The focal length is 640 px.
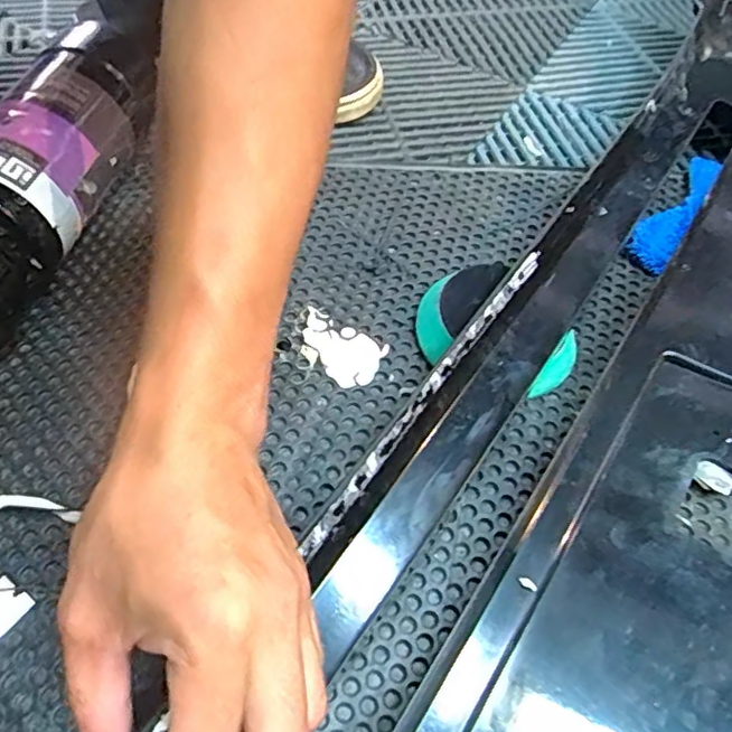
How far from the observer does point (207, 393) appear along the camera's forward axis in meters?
0.242

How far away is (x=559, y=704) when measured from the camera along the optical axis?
0.275m

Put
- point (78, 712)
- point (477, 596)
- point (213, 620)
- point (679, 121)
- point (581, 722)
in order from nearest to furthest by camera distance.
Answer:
point (213, 620)
point (78, 712)
point (581, 722)
point (477, 596)
point (679, 121)

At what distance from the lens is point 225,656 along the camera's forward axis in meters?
0.196

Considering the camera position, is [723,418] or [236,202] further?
[723,418]

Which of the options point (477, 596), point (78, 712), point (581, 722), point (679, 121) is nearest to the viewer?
point (78, 712)

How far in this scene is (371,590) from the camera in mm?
298

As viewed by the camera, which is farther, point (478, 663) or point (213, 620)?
point (478, 663)

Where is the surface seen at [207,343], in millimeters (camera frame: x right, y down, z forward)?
(-61, -9, 244)

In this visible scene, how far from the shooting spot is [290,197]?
258 mm

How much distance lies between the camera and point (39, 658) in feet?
0.913

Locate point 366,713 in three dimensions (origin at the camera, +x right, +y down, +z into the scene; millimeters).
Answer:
(0, 151, 277)

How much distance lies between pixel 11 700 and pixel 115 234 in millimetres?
281

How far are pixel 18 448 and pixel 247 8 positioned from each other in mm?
248

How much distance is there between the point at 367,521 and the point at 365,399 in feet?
0.282

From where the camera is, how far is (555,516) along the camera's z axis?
327 millimetres

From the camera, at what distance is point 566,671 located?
0.284 m

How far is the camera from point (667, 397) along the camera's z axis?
36.7 cm

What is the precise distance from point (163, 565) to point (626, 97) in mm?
560

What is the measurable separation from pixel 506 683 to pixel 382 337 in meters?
0.204

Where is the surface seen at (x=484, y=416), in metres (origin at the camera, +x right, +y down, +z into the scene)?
(0.064, 0.027, 0.343)

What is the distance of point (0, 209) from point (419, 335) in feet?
0.797

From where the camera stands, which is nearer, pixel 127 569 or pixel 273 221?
pixel 127 569
